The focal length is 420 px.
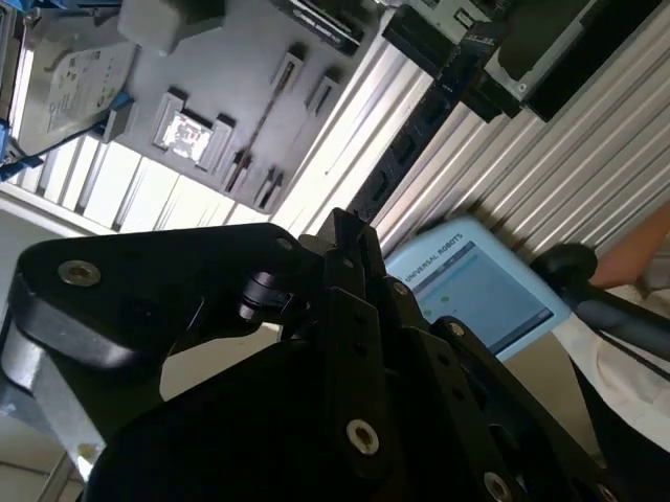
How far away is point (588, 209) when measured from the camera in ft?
1.503

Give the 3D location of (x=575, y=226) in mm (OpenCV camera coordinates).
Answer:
(279, -28, 475)

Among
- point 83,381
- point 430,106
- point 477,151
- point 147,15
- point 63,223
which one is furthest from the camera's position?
point 63,223

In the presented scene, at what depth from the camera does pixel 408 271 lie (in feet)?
1.500

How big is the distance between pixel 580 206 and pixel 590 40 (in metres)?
0.291

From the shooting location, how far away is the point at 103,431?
0.061 metres

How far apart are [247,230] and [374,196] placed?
0.201 ft

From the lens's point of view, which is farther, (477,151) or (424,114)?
(477,151)

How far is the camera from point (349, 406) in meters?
0.066

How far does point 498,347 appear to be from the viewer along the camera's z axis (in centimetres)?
53.1

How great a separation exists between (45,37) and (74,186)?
23.0 cm

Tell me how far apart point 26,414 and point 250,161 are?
0.352 m

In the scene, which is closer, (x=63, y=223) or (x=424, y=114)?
(x=424, y=114)

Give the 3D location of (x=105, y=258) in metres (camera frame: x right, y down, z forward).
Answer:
(-0.043, 0.002, 0.078)

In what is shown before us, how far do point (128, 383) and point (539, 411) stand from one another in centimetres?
8.6

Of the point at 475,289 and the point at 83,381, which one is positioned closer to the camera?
the point at 83,381

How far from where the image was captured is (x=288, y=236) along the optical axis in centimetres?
11.8

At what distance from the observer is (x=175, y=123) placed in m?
0.378

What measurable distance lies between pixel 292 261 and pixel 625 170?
46.3 centimetres

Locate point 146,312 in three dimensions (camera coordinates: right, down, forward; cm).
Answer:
(-3.3, 1.1, 7.3)

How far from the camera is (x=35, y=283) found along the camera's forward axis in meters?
0.066

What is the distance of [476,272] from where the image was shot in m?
0.464

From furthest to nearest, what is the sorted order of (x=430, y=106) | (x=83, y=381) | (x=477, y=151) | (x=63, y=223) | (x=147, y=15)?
(x=63, y=223), (x=477, y=151), (x=147, y=15), (x=430, y=106), (x=83, y=381)
